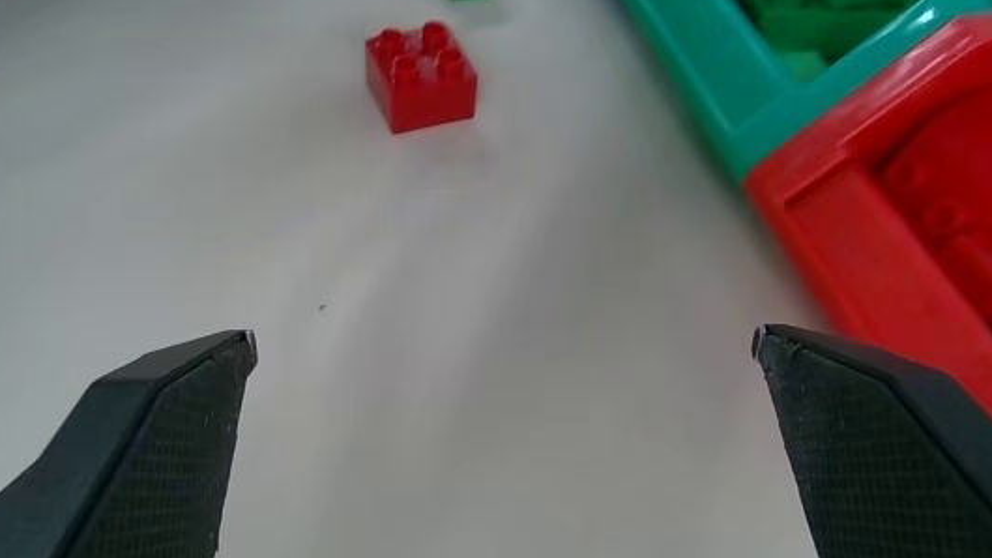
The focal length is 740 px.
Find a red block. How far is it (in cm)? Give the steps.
Position in the image: (420, 75)
Endpoints: (370, 85), (471, 64)
Size in the image = √((471 - 370)² + (85 - 64)²) = 103 px
True size ≈ 3.8 cm
Depth = focal length × true size / size in the image = 740 × 3.8 / 103 = 27.3 cm
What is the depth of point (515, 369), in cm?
21.7
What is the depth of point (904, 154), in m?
0.21
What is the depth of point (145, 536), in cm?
6.8
